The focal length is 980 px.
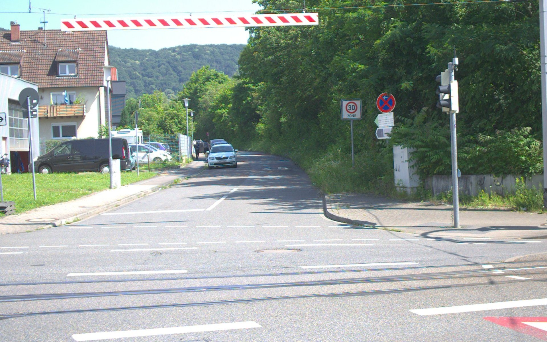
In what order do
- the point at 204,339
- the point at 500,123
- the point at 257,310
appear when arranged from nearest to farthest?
1. the point at 204,339
2. the point at 257,310
3. the point at 500,123

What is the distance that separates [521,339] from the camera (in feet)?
25.1

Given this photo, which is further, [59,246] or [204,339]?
[59,246]

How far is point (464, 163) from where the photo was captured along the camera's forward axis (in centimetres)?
1965

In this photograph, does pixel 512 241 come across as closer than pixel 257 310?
No

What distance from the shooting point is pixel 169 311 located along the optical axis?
29.2 feet

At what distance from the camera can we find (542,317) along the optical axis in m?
8.33

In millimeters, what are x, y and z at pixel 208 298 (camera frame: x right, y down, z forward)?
(-628, 1302, 9796)

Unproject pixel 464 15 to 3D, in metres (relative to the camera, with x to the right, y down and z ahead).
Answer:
(5.33, -4.17, 27.02)

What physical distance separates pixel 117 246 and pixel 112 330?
926 cm

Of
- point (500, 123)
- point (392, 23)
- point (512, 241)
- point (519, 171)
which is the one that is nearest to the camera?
point (512, 241)

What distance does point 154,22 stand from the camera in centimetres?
2042

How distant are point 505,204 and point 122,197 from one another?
12667 mm

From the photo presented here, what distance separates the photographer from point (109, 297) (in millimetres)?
10039

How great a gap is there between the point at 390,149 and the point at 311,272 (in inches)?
578

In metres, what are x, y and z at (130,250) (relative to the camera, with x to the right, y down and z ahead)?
(-2.36, 1.37, 16.27)

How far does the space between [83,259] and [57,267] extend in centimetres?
117

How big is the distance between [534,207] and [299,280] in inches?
472

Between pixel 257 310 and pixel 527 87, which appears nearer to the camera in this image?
pixel 257 310

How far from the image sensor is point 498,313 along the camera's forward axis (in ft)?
28.3

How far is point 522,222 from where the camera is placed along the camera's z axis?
19962mm

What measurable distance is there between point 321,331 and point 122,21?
13.6m

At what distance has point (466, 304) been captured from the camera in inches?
350
